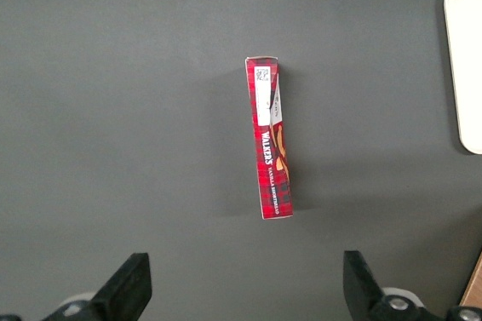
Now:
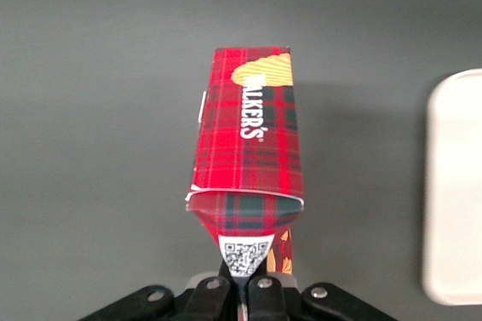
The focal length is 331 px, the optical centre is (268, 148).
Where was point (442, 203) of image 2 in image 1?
[459, 78]
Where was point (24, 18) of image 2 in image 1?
out of view
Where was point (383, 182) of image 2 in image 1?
[415, 68]
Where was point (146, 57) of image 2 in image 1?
[240, 0]
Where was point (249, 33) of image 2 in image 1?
out of view
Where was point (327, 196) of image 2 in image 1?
[376, 84]
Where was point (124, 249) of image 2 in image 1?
[231, 149]
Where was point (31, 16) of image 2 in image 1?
out of view
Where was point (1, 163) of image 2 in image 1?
[138, 95]
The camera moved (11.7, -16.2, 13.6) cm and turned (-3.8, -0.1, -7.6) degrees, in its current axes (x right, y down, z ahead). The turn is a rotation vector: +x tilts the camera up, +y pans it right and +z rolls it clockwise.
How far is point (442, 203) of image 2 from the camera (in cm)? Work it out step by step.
Match in image 1: (459, 78)
Lens distortion: small
With the camera's turn undone = (459, 78) rotated by (3.8, 0.1, 7.6) degrees = (472, 81)
Disparity in y = 81 - 203 = -122 px
Pixels from centre = 81 - 148 = -67 px
Depth = (focal length * move down - pixels from centre * move ahead) / disparity = (331 * (-16.2) - (-67) * 13.6) / (-122) = (-5362.2 - (-911.2)) / (-122) = -4451 / (-122) = 36.5 cm
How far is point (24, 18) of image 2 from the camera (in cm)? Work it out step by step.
Match in image 1: out of view, so can't triangulate
Depth: about 33.6 cm
